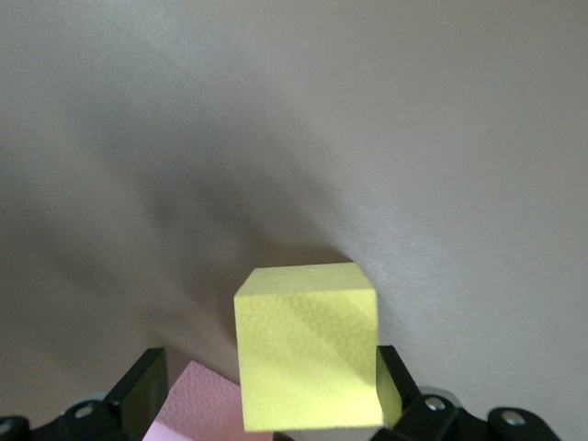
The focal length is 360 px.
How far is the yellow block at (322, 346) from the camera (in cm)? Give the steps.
Real span ≈ 5.7 cm
Edges: (238, 351), (376, 343)
Span in pixels = √((376 - 238)² + (351 - 343)²) = 138 px
Depth = focal length · real span / span in pixels = 360 · 5.7 / 138 = 14.9 cm
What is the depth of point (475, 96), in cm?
20.5
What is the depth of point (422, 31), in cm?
20.5
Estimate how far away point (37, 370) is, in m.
0.217
